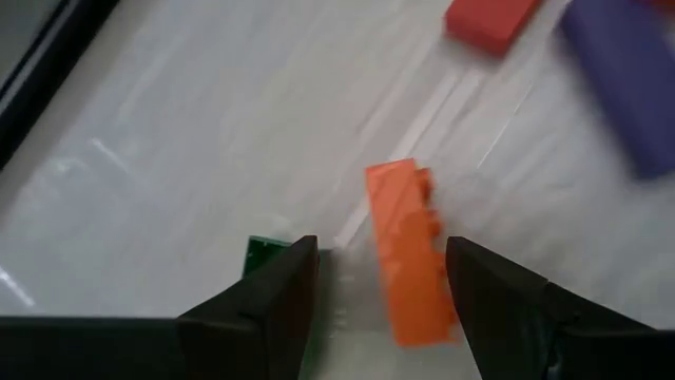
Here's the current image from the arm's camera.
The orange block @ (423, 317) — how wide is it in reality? 1.9 centimeters
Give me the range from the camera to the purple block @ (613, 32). 12.7 centimeters
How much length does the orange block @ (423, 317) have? 6.3 centimeters
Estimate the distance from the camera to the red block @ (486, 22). 13.8 centimeters
